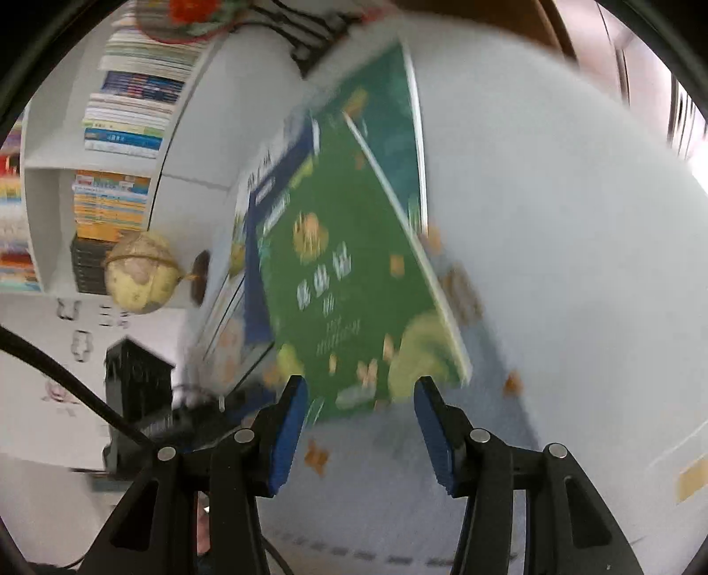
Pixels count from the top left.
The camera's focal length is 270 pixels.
Range to pixel 482,119?
A) 5.2 inches
B) 2.7 inches
C) 9.9 inches
D) 18.8 inches
A)
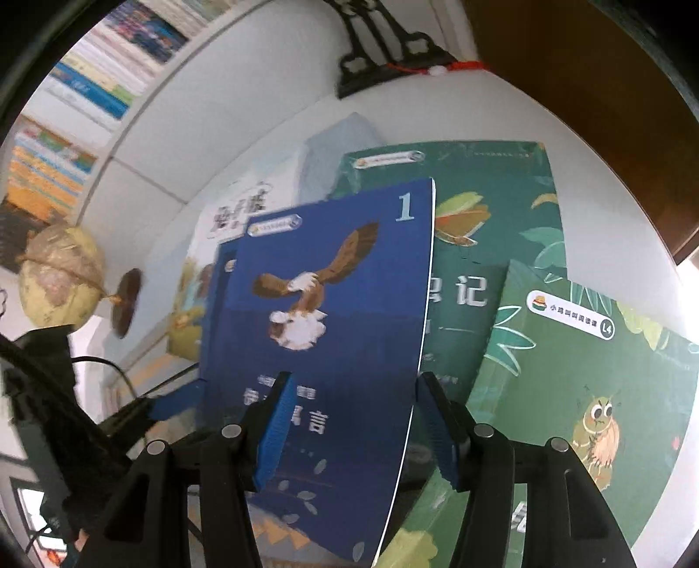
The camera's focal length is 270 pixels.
Range to pixel 460,189?
A) 3.0 inches
B) 5.9 inches
C) 4.2 inches
B)
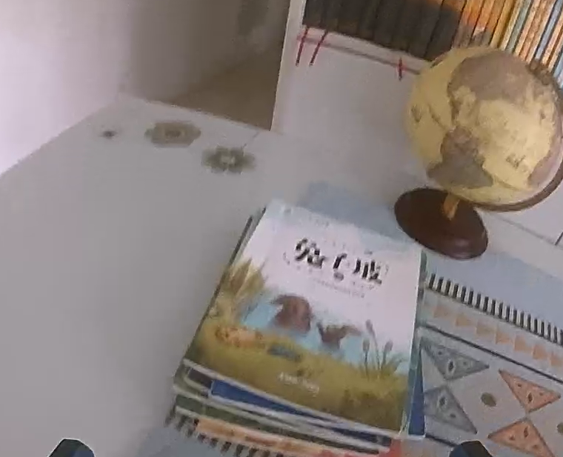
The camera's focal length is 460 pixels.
Range to pixel 153,368?
A) 14.7 inches
B) 7.6 inches
C) 55.3 inches
D) 28.6 inches
A)
